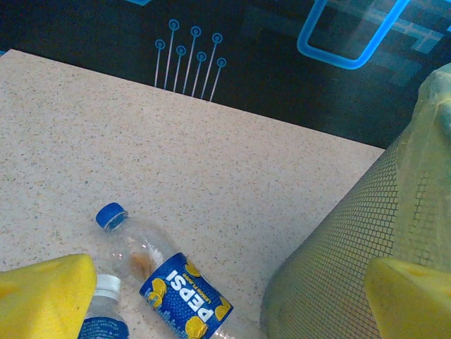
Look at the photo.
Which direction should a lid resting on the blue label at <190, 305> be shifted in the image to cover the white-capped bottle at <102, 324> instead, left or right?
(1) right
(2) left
(2) left

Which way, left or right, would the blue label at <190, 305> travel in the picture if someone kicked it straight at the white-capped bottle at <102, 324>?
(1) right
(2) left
(2) left

